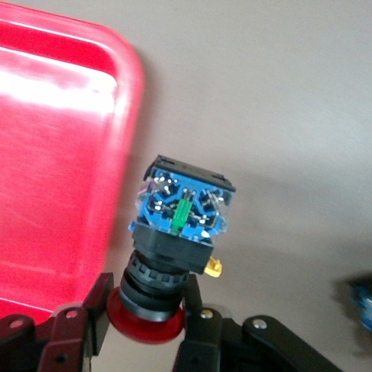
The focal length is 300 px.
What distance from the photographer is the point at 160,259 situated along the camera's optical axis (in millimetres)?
117

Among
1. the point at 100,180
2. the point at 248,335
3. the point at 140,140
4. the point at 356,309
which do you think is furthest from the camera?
the point at 356,309

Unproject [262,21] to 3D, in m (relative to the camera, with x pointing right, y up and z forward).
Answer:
(0.056, 0.121, 0.226)

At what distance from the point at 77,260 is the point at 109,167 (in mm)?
96

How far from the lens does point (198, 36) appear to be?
226 millimetres

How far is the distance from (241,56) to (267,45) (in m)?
0.02

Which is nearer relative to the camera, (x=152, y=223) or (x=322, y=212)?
(x=152, y=223)

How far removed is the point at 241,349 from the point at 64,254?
0.19 metres

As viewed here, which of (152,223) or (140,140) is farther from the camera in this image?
(140,140)

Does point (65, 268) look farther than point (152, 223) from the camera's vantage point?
Yes

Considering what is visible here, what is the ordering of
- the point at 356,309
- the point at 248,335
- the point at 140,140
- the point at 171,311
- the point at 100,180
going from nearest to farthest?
1. the point at 248,335
2. the point at 171,311
3. the point at 100,180
4. the point at 140,140
5. the point at 356,309

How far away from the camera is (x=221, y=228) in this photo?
118mm

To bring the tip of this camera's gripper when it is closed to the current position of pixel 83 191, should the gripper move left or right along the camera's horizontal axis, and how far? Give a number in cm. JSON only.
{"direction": "left", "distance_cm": 6.3}

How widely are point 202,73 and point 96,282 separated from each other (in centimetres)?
16.8

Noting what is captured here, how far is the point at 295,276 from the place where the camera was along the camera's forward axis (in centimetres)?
26.1

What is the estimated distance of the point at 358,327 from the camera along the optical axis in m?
0.27

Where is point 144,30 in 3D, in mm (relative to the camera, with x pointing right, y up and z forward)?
(-31, 117, 225)

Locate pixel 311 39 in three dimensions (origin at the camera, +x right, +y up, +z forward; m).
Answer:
(0.093, 0.108, 0.228)

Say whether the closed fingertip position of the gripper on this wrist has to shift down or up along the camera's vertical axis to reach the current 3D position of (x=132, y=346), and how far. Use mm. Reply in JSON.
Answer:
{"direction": "down", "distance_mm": 85}

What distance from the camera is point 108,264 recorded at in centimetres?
25.6

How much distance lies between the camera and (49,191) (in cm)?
24.4

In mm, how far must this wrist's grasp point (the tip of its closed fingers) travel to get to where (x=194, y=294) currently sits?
39

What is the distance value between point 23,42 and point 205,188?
7.59 inches

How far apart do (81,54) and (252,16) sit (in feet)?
0.42

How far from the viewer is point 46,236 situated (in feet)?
0.82

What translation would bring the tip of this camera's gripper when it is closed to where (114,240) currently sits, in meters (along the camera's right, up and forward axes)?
(-0.039, 0.017, 0.090)

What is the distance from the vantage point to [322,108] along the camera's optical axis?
9.33 inches
